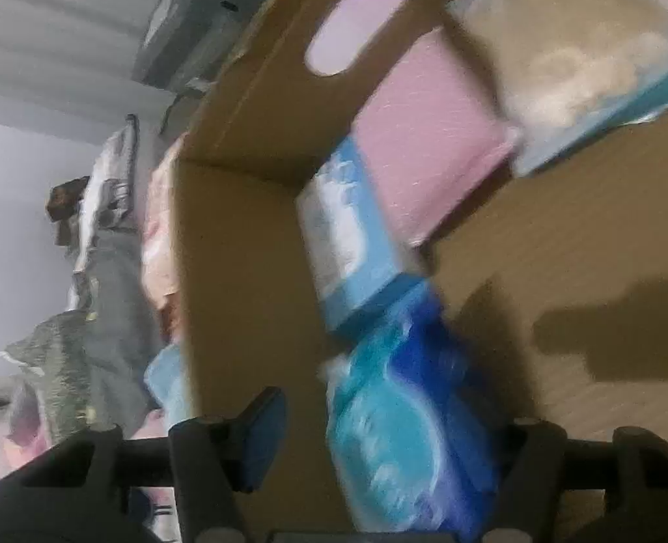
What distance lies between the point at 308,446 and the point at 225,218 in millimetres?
155

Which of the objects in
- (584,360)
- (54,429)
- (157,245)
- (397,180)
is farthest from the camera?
(54,429)

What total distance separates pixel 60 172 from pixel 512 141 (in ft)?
10.781

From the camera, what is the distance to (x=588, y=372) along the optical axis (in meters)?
0.181

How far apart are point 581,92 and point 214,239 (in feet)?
0.736

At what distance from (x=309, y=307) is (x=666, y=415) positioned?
0.214 metres

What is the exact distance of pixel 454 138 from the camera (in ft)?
0.752

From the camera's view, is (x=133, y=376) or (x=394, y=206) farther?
(x=133, y=376)

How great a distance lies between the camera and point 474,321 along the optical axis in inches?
9.17

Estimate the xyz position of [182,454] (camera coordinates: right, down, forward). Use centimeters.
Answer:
(-2.7, 3.2, 8.0)

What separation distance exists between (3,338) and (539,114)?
3028mm

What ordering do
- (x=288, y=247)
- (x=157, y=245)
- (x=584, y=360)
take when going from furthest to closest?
(x=157, y=245)
(x=288, y=247)
(x=584, y=360)

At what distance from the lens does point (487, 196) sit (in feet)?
0.771

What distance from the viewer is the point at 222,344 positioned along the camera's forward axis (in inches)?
10.36

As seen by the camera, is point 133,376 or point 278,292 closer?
point 278,292

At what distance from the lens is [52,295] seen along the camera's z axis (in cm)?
270.0

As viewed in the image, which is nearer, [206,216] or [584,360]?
[584,360]

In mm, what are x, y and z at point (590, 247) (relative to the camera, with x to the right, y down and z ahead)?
(108, -11, 187)

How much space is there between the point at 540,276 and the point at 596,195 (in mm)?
45

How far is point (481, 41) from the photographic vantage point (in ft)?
0.756

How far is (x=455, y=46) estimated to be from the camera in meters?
0.251

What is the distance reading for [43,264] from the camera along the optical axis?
275.1 centimetres

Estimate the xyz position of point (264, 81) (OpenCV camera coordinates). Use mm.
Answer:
(-45, -119, 287)
